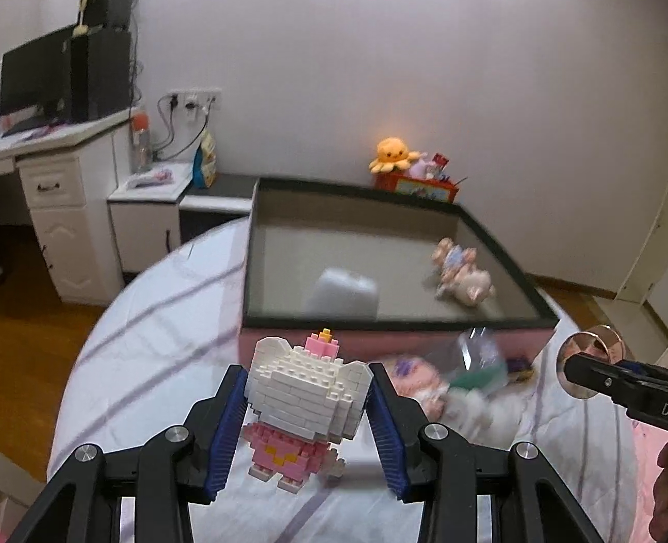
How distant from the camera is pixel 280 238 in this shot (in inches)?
13.70

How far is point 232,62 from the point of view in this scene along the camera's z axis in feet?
3.460

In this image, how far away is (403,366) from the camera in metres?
0.193

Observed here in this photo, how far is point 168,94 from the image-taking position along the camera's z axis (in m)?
1.072

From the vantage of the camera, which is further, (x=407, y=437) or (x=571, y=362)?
(x=571, y=362)

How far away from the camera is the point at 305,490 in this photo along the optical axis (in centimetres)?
14.6

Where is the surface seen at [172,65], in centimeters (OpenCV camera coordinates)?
(-64.9, -88.7, 100.5)

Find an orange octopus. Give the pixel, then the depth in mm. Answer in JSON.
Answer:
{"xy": [392, 154], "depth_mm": 1210}

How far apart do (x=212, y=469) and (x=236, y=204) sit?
3.666 ft

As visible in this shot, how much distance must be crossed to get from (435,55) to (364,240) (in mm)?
1244

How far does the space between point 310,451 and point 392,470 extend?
3.3 cm

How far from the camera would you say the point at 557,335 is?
30.9 centimetres

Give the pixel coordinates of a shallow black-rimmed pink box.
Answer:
(254,241)

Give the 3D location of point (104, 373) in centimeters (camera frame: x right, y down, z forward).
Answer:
(-15.8, 6.9, 17.0)

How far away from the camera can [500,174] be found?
1.472m

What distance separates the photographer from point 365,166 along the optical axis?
1.402 m

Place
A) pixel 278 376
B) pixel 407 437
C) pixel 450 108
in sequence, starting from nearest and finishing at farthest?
pixel 407 437, pixel 278 376, pixel 450 108

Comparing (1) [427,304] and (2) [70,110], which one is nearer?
(1) [427,304]

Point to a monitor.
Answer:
(37, 76)

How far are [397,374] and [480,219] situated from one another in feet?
5.494
